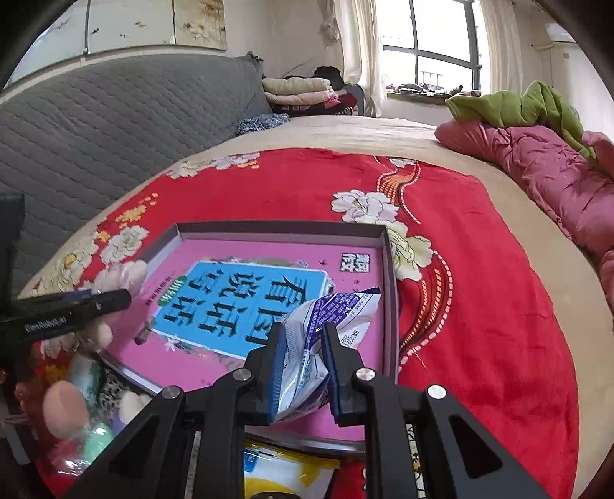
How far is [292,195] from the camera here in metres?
0.39

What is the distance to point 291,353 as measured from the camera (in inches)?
4.57

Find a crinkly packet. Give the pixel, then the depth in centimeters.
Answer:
(299, 349), 11.5 centimeters

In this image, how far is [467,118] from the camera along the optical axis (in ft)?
1.89

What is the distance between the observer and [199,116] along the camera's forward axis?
0.86m

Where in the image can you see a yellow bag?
(284, 476)

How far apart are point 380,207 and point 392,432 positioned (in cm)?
33.2

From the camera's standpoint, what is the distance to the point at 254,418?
0.06 metres

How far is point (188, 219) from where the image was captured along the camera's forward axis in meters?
0.37

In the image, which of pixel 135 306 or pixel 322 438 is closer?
pixel 322 438

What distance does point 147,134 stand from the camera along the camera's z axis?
620 millimetres

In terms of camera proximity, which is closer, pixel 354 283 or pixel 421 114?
pixel 354 283

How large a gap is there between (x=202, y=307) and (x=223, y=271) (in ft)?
0.18

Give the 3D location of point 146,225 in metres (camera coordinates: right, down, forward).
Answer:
(-0.300, -0.081, 0.368)

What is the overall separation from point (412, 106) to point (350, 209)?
2593 millimetres

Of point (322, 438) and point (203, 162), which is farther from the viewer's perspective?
point (203, 162)

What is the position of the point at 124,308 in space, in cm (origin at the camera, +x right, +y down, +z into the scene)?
(-15.9, 3.4, 16.0)

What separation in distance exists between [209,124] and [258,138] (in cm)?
31.1

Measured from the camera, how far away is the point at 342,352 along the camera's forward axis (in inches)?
3.55
